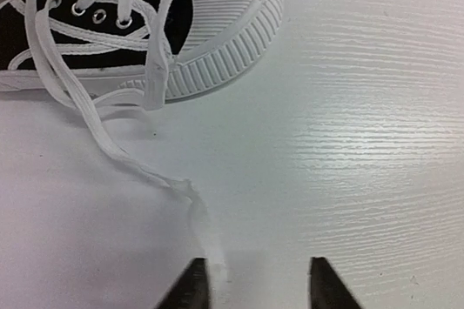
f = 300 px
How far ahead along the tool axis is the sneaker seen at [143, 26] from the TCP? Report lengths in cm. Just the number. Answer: 8.3
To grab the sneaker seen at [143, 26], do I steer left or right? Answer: left
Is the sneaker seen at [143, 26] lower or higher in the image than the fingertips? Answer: higher
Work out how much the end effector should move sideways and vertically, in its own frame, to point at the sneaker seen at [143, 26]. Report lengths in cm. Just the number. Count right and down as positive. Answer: -6.0, -7.1
